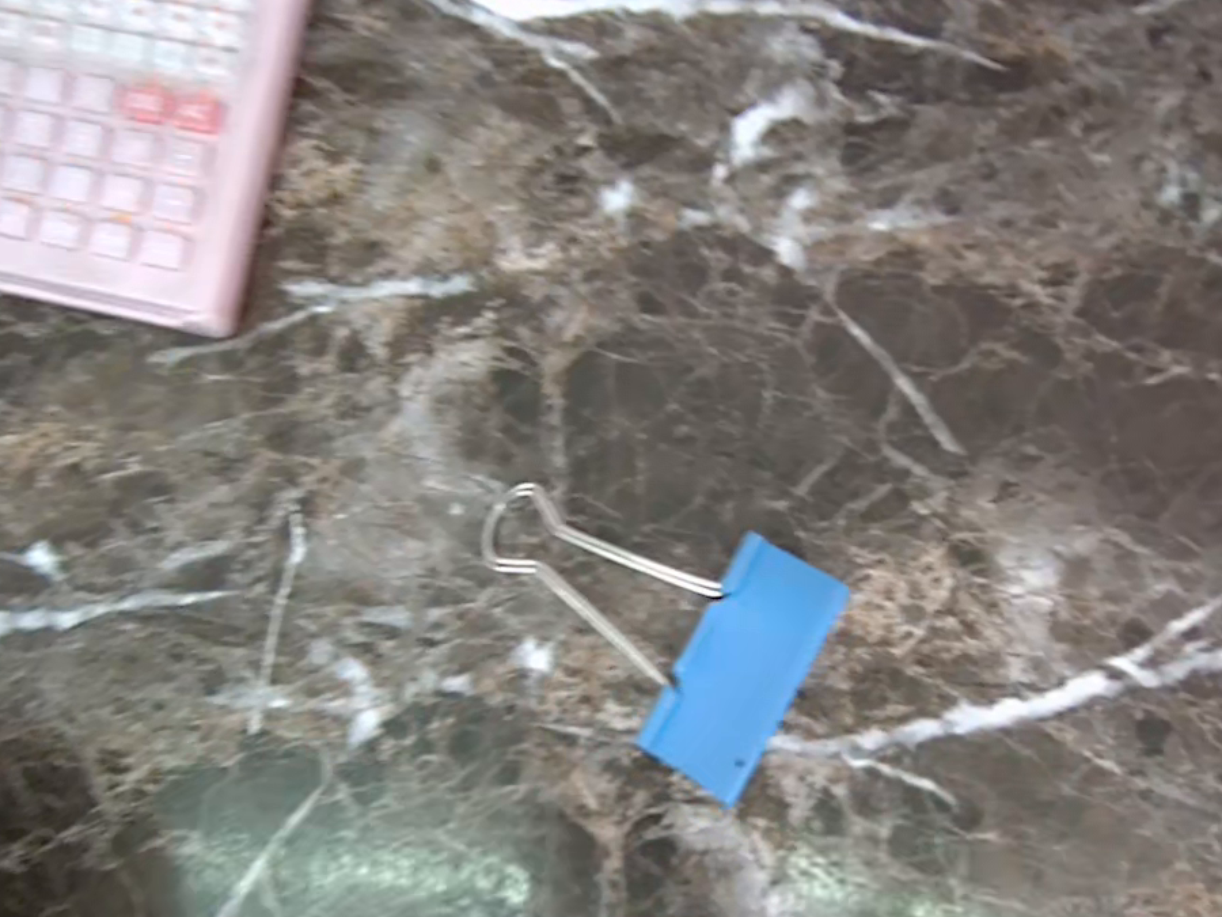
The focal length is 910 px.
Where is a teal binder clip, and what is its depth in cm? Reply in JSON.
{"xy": [773, 612], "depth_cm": 19.9}
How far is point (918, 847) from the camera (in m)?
0.206
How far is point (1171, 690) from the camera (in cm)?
20.5
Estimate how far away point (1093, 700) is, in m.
0.206
